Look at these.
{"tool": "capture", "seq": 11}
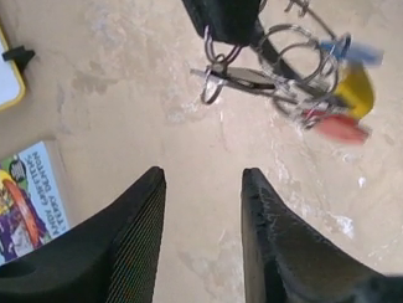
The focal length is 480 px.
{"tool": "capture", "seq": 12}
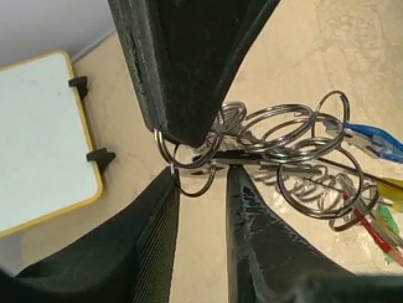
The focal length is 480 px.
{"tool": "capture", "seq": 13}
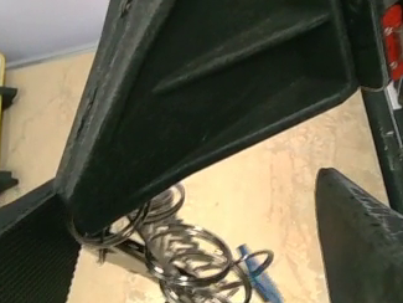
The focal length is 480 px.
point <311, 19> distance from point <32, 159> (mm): 628
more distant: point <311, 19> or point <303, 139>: point <303, 139>
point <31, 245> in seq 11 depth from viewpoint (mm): 671
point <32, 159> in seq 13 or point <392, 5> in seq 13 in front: point <392, 5> in seq 13
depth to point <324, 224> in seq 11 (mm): 499
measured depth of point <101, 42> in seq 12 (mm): 839
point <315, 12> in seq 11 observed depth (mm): 492
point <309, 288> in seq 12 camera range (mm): 40
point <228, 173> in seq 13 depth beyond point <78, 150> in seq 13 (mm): 464
